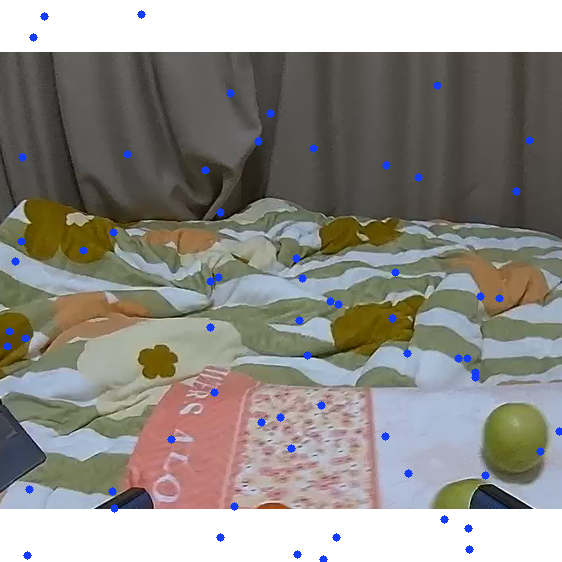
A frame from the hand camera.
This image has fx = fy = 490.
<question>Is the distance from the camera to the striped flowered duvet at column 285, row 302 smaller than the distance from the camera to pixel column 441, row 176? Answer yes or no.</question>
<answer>Yes.</answer>
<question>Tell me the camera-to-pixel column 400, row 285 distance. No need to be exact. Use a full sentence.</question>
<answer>In this image, the depth of pixel column 400, row 285 is roughly 1.01 metres.</answer>
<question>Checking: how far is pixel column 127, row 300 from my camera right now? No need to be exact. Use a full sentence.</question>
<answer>The depth of pixel column 127, row 300 is 0.96 metres.</answer>
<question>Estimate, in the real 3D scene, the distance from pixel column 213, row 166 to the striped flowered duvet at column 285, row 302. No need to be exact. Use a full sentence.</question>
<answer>The Euclidean distance from pixel column 213, row 166 to the striped flowered duvet at column 285, row 302 measures 0.60 metres.</answer>
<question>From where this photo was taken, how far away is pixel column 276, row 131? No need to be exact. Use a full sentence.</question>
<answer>From where the picture was taken, pixel column 276, row 131 is about 1.42 metres away.</answer>
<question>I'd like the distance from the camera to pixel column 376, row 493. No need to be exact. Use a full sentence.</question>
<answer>Pixel column 376, row 493 sits 0.33 metres from the camera.</answer>
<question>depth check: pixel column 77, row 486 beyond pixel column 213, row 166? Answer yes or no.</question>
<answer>No.</answer>
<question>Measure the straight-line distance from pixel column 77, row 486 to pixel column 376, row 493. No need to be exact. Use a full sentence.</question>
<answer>Going straight from pixel column 77, row 486 to pixel column 376, row 493 covers 0.44 metres.</answer>
